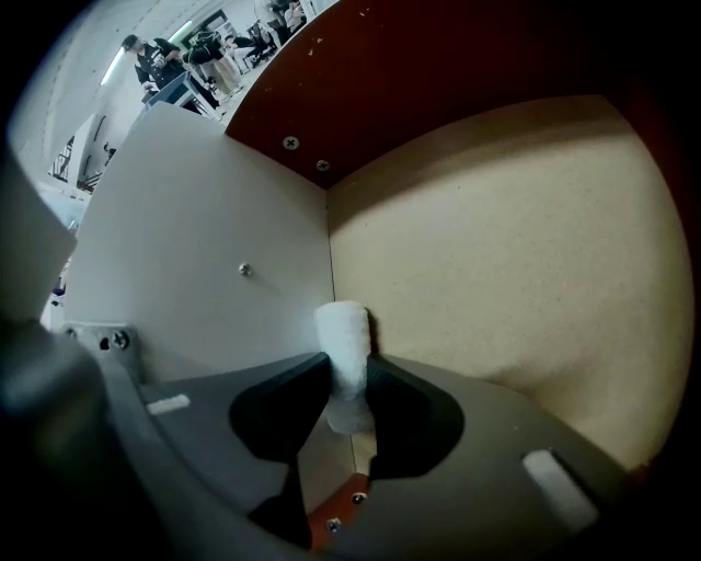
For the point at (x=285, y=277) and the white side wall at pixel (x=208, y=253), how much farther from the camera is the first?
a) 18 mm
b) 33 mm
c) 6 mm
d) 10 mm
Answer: b
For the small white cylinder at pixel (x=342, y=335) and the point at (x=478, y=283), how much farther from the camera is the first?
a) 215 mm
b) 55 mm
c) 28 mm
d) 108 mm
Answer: c
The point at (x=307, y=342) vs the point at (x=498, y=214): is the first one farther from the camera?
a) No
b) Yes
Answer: b
